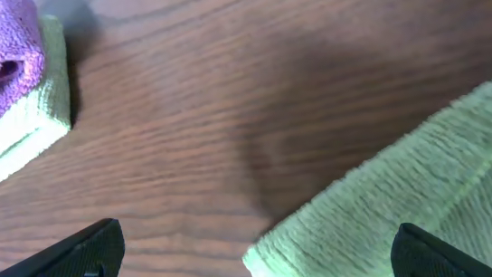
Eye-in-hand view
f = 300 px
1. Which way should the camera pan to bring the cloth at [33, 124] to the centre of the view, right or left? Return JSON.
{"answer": "left"}
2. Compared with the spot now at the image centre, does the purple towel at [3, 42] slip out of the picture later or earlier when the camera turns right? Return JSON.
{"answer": "earlier"}
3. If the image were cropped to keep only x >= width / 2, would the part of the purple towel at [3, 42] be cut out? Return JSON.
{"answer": "yes"}
